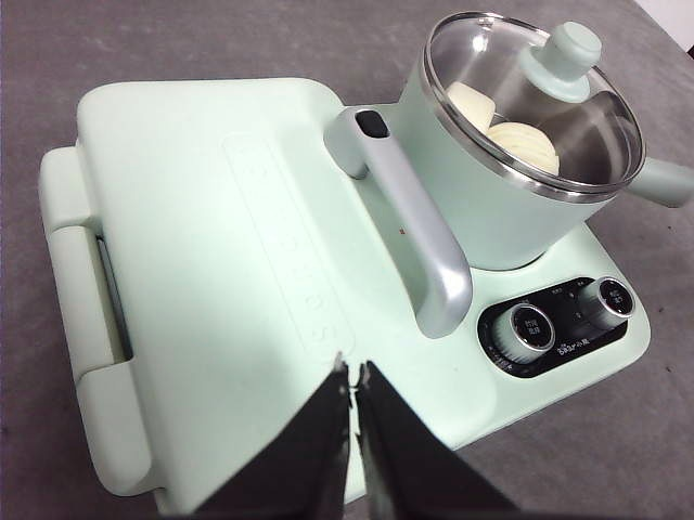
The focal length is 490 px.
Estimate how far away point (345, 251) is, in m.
0.27
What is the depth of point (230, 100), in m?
0.31
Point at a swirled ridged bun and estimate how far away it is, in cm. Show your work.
Position in the image: (524, 141)
Opposite edges: (494, 126), (558, 158)
Apparent span = sqrt((558 - 494)**2 + (158 - 126)**2) = 72 px
True span ~ 4.8 cm
Distance from the camera = focal length * true span / apparent span = 490 * 4.8 / 72 = 32.7 cm
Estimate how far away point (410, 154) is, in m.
0.32
